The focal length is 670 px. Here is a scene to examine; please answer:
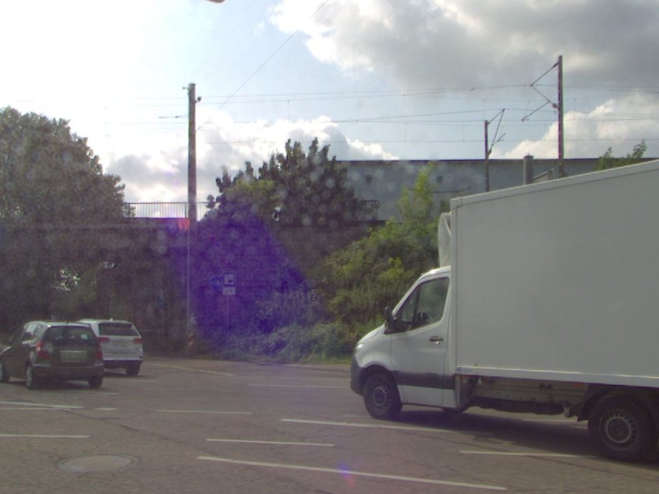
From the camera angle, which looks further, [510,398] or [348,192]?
[348,192]

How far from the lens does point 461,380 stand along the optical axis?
28.9 feet

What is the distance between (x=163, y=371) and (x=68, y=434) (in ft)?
52.3

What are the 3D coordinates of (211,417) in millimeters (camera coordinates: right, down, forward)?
(-1994, 2757, 10906)

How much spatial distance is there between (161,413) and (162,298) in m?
22.9

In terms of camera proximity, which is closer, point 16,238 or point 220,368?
point 220,368

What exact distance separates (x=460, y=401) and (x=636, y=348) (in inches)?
113

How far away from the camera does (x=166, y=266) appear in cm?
3368

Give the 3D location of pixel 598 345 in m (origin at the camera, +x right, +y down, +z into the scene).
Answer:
(2.90, 1.05, 7.56)

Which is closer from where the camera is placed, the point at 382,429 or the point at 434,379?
the point at 434,379

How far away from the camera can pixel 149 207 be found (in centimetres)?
3356

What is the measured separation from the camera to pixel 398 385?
32.0 ft

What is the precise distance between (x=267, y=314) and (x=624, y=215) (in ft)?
75.5

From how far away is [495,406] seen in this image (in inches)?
360

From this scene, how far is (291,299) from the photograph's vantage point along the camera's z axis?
97.0 ft

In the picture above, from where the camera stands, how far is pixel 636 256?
740cm

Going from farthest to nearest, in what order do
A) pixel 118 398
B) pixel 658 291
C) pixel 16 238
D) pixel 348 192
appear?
pixel 348 192 → pixel 16 238 → pixel 118 398 → pixel 658 291

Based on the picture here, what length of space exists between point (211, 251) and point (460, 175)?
34.5 meters

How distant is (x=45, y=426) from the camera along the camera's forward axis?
30.8 feet

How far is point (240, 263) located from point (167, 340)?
5355 mm

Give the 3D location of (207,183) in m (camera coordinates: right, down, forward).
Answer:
(-10.30, -5.11, 55.55)

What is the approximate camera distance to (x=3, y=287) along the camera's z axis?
58289 millimetres

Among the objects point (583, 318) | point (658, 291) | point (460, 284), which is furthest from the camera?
point (460, 284)
